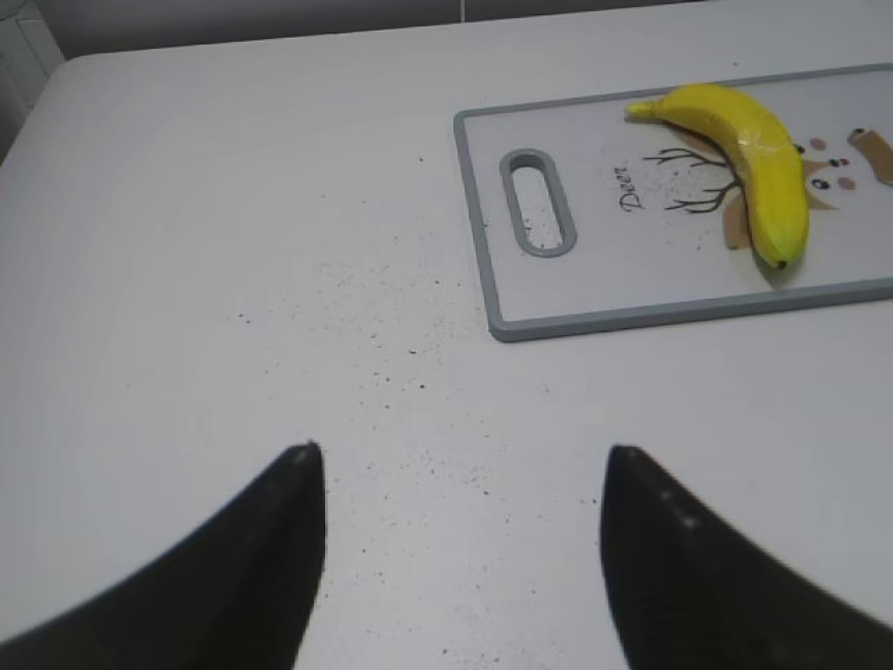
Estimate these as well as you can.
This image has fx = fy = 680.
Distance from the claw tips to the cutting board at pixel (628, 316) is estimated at 31 cm.
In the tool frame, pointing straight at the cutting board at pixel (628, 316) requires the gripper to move down.
